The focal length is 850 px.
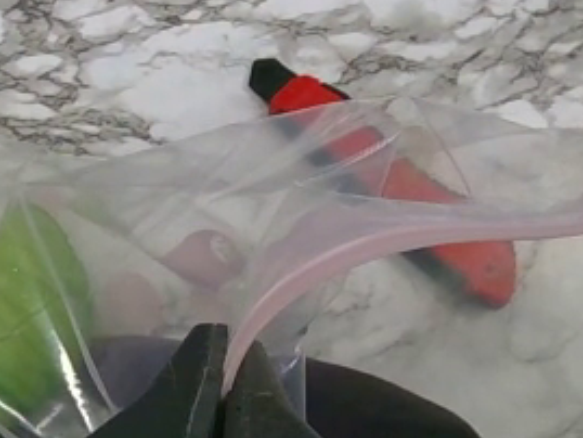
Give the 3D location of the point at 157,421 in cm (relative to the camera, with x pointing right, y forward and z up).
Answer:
(-1.6, 9.8, -2.4)

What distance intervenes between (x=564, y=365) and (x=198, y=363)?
1.053 ft

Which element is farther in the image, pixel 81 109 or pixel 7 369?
pixel 81 109

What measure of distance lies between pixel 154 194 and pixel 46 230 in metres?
0.08

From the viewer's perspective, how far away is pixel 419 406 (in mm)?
241

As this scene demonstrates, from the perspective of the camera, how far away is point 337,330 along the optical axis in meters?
0.39

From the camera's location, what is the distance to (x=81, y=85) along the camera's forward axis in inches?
15.53

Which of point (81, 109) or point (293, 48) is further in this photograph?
point (293, 48)

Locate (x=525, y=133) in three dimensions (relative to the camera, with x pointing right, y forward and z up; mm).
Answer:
(116, 430, 42)

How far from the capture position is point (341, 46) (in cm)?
42.4

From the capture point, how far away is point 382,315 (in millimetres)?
395

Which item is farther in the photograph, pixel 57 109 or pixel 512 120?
pixel 512 120

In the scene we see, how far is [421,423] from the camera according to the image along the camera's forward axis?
0.23 m

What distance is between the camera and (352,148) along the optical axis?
1.304 ft

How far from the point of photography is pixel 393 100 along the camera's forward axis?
0.42 meters

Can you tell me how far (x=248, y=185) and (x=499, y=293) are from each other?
12.4cm

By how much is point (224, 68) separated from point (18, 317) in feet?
0.57

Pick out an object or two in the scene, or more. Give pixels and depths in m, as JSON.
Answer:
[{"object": "zip-top bag", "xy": [211, 189], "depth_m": 0.384}]
